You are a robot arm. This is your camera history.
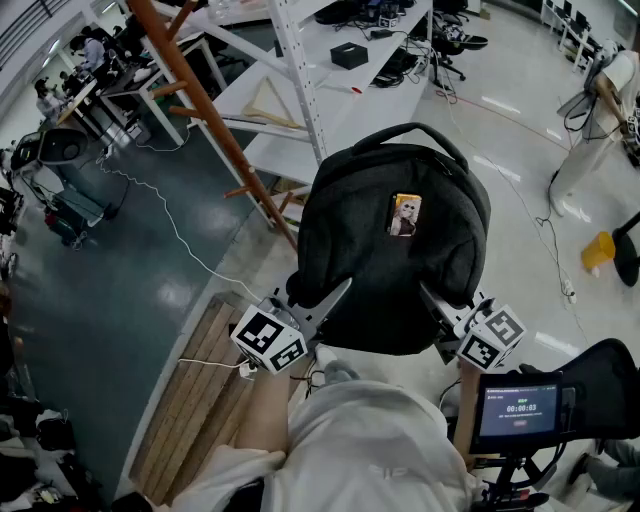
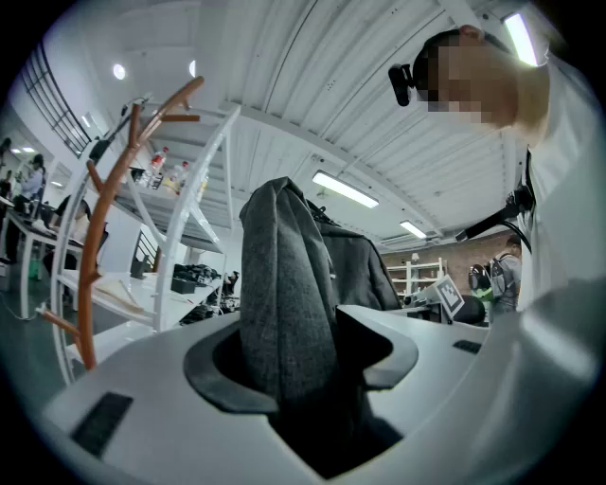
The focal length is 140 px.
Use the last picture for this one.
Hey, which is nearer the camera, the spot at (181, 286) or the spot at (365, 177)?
spot at (181, 286)
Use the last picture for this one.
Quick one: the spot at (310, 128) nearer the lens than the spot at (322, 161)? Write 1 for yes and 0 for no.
1
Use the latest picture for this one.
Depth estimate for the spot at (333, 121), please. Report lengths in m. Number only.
1.20
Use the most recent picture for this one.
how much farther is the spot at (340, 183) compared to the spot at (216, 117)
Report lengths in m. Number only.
1.18
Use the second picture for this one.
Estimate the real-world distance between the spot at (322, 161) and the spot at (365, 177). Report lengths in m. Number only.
0.60
